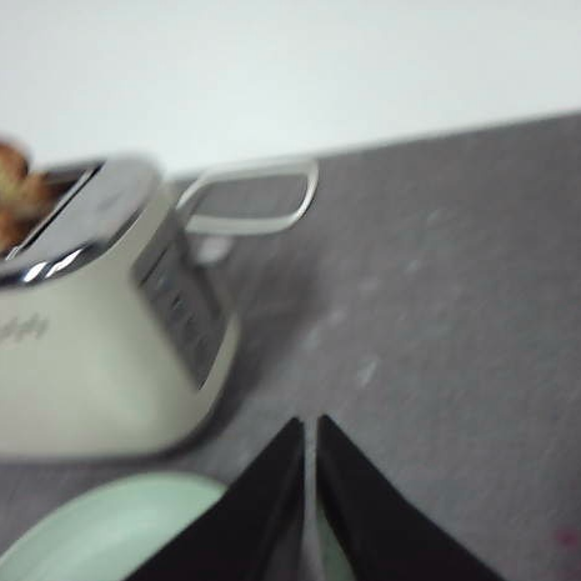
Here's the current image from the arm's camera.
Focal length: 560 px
Operator: Give the fingertip-relative position of the plate at column 104, row 539, gripper frame. Use meters. Number only. Count right and down and forward as positive.
Robot: -0.130, 0.203, 0.178
Operator: For the toaster at column 49, row 339, what's the left/right correction for the gripper in meters? Number only. Use signs: + is right.
Robot: -0.148
Operator: How far is it, along the gripper's heading, from the fingertips to the toaster at column 49, row 339 in meters? Number only.
Robot: 0.189
